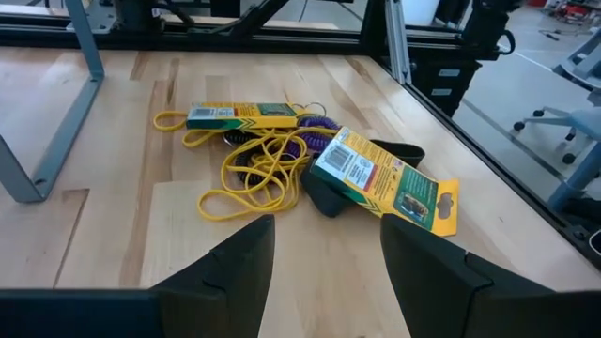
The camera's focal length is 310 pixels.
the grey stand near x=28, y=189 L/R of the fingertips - Left.
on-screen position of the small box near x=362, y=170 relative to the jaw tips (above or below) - Above.
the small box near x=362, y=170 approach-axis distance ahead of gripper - 12.6 cm.
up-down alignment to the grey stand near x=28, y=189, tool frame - Down: 2.3 cm.
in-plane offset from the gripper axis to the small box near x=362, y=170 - Right: 3.5 cm and down: 2.4 cm.
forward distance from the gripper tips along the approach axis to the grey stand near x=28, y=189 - 8.5 cm.
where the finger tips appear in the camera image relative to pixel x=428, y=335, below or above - Above.
